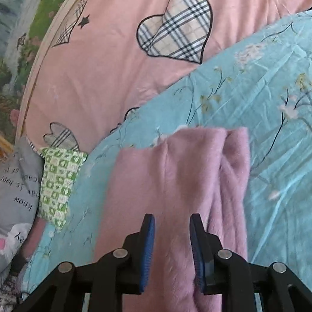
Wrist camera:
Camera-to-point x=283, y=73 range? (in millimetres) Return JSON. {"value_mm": 192}
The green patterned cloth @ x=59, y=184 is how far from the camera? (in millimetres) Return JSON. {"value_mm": 674}
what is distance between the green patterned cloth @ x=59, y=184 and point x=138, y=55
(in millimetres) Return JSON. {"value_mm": 568}
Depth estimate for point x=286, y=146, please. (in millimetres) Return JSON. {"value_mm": 161}
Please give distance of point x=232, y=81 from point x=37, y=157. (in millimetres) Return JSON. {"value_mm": 828}
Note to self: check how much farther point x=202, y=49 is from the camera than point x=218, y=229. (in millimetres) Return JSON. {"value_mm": 205}
